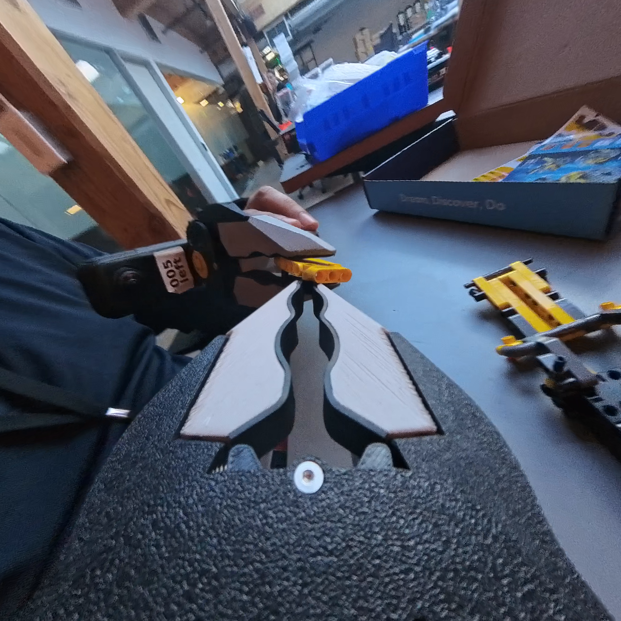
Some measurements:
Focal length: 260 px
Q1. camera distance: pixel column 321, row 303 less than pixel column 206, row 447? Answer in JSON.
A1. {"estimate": false}

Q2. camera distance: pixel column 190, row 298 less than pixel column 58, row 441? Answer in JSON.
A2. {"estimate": false}

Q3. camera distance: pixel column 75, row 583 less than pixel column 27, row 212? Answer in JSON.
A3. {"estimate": true}

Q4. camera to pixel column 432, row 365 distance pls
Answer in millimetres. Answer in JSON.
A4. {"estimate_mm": 83}

